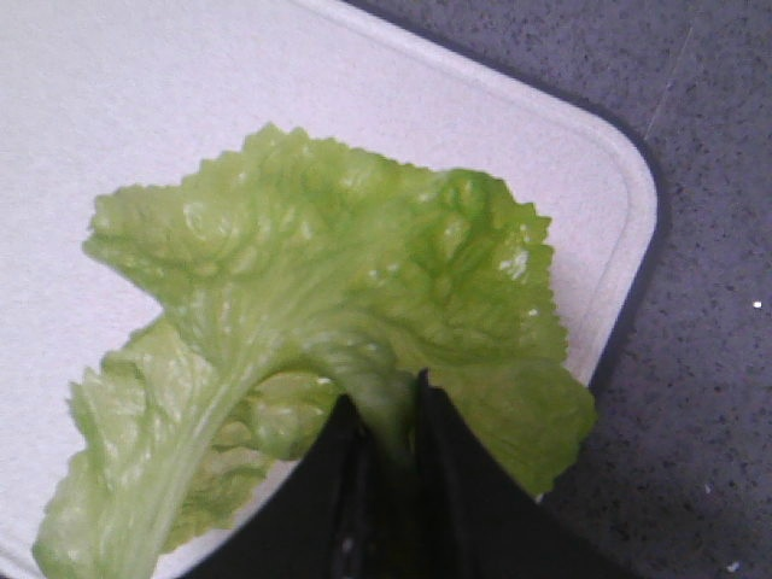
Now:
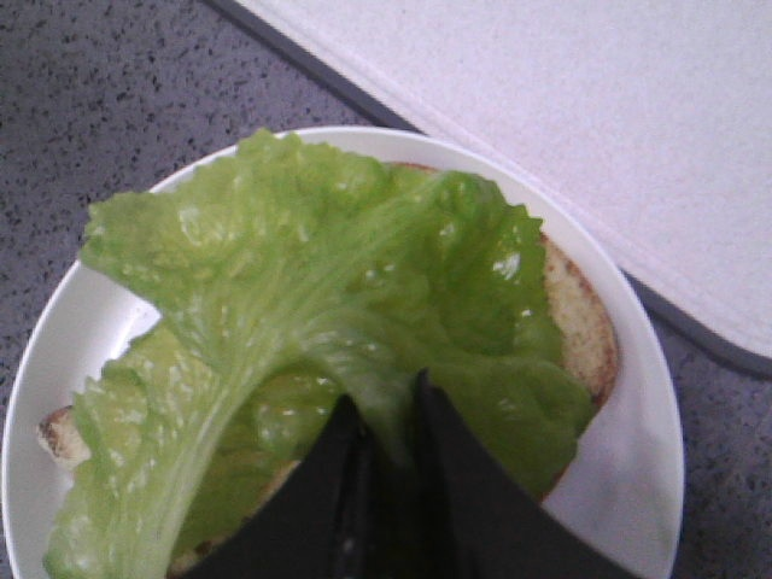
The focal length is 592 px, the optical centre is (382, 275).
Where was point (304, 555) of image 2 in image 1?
on the gripper
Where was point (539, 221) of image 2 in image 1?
moved
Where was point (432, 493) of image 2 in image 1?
on the gripper
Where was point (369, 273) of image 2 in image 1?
moved
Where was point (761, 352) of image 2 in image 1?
out of view
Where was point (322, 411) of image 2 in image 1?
moved
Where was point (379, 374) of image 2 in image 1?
moved
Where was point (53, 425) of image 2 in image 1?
out of view
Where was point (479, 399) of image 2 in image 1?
moved
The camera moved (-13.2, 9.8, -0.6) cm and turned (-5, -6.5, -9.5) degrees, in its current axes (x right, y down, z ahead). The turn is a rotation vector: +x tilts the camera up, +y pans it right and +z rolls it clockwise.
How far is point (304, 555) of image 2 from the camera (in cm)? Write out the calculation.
Same point in image 1: it moves with the camera, so can't triangulate
Depth by eye ≈ 6.5 cm
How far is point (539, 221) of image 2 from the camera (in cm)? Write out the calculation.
Same point in image 1: it moved, so can't triangulate
Depth by eye ≈ 16.3 cm
